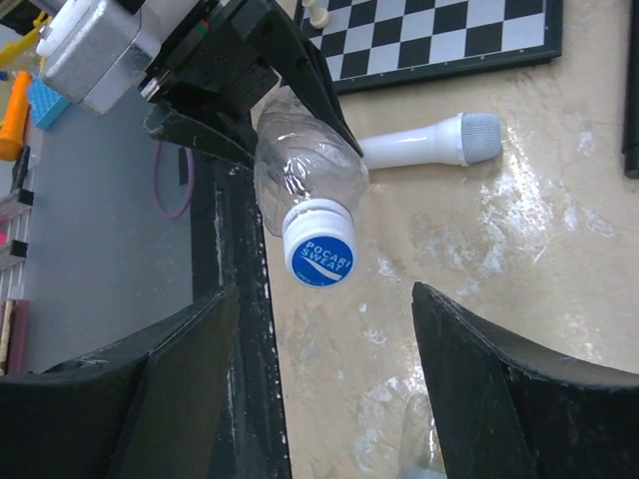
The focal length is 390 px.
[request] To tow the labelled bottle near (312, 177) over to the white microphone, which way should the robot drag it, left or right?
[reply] Right
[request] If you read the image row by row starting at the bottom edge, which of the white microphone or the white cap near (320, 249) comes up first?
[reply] The white cap
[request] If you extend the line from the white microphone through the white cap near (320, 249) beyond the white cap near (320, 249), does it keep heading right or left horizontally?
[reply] Left
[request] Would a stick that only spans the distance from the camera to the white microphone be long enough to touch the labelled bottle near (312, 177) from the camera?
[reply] Yes
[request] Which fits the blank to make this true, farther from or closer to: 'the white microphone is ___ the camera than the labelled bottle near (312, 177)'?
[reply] Farther from
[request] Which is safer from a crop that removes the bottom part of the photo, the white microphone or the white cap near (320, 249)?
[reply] The white microphone
